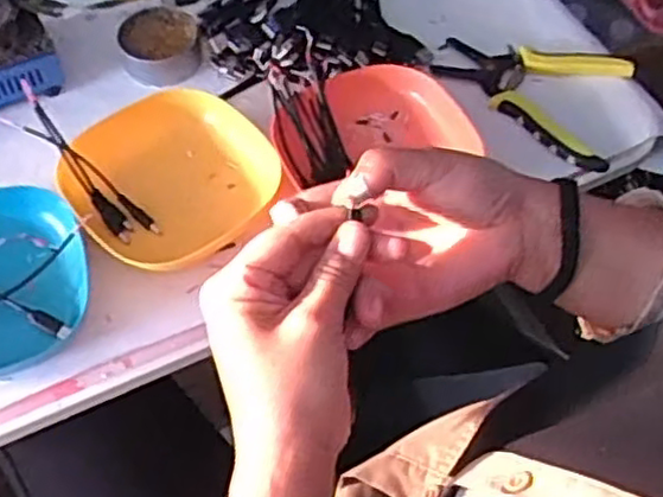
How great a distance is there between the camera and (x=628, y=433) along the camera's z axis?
32.8 centimetres

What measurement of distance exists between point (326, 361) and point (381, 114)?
319mm

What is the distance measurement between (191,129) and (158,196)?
0.058 m

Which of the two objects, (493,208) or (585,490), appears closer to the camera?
(585,490)

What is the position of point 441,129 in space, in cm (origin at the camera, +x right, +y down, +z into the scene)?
(8.4, -9.0, 62.3)

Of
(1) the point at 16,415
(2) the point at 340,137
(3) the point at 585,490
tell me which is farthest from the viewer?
(2) the point at 340,137

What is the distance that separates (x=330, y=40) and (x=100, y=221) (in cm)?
22.3

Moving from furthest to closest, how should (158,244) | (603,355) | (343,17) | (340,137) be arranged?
(343,17)
(340,137)
(158,244)
(603,355)

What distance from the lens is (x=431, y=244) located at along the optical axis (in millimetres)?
431

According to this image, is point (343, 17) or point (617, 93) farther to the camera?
point (343, 17)

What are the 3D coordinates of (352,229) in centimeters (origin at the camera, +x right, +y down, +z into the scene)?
(1.0, -0.9, 38.0)

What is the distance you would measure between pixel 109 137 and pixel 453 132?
25.5cm

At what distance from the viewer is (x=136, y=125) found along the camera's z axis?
599 mm

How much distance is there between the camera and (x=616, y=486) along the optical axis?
0.309 m

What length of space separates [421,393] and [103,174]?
0.275 metres

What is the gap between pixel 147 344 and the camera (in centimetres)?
52.4

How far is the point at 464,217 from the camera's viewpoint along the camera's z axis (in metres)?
0.412

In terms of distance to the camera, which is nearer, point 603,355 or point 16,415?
point 603,355

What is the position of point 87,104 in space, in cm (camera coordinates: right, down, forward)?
(-19.2, -11.3, 64.4)

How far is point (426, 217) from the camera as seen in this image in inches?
16.87

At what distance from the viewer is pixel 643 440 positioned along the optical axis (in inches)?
12.55

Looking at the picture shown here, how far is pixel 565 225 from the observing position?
1.399ft

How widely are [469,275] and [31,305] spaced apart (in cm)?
28.8
